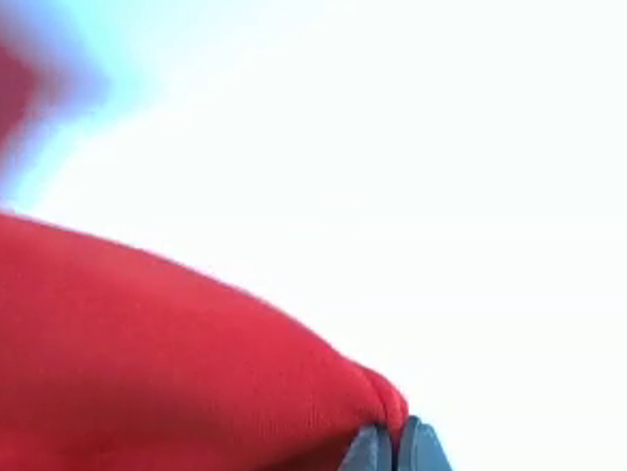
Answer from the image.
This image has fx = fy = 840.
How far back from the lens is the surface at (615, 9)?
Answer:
I'd say 50.3 cm.
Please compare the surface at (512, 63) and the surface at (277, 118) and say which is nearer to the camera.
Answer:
The surface at (512, 63) is closest.
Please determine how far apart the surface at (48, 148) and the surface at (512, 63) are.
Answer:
About 32.8 cm apart.
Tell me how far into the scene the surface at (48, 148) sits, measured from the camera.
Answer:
62.4 cm, roughly.
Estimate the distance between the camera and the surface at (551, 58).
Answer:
I'd say 53.8 cm.
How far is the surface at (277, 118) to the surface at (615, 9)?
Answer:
~25.6 cm
